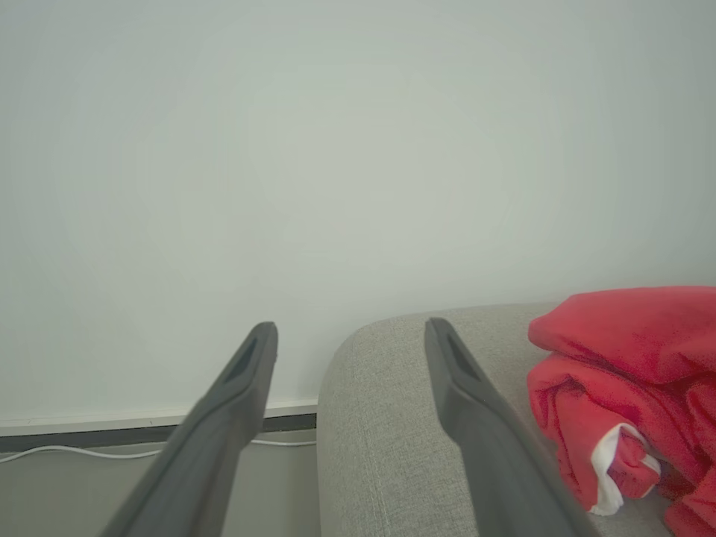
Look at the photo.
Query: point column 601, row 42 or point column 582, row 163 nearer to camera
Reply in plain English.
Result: From the camera's viewpoint, the closer of point column 601, row 42 and point column 582, row 163 is point column 601, row 42.
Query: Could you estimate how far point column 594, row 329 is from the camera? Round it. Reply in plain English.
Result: Point column 594, row 329 sits 24 centimeters from the camera.
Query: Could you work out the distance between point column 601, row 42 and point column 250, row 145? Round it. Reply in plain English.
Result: Point column 250, row 145 lies at a distance from point column 601, row 42 of about 46 centimeters.
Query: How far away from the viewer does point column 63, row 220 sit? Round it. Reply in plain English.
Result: Measured from the camera, point column 63, row 220 is 48 centimeters away.
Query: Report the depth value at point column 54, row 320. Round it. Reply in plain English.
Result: Seen from the camera, point column 54, row 320 lies at a depth of 54 centimeters.
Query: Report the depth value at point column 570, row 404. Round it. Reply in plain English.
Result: Relative to the camera, point column 570, row 404 sits at a depth of 21 centimeters.
